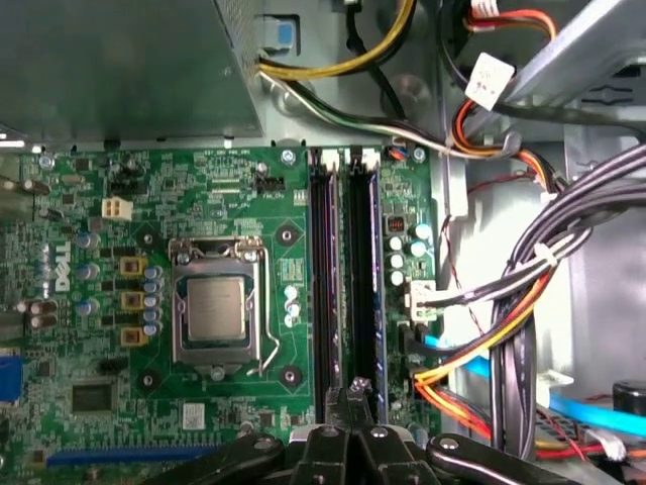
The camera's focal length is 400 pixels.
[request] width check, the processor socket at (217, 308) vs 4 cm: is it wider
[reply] No
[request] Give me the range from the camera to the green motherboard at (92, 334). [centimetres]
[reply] 21.2 cm
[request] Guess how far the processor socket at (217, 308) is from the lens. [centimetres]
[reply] 20.9 cm
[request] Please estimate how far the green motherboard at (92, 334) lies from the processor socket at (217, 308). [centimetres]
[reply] 7.0 cm
